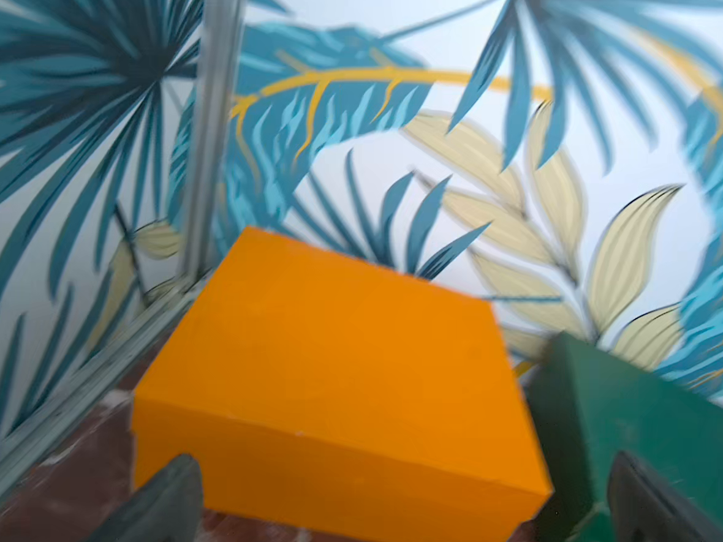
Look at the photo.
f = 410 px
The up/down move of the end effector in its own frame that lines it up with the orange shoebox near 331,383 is 7.2 inches down.
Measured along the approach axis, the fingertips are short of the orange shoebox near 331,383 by 8.0 inches.
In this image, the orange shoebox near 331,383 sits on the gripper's left.
